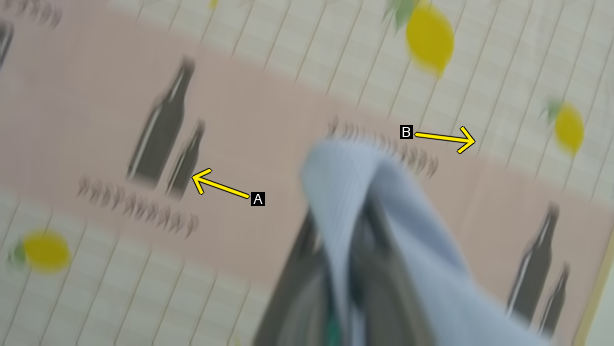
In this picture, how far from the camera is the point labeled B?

59 cm

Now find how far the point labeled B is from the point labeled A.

42 cm

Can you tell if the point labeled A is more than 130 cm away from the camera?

no

